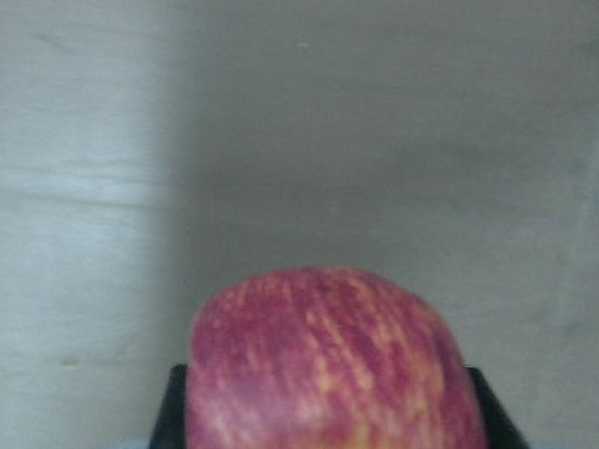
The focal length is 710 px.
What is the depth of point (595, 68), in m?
0.256
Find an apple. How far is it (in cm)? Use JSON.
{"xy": [335, 428], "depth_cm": 10.9}
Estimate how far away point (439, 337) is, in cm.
12.9
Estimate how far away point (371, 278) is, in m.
0.139
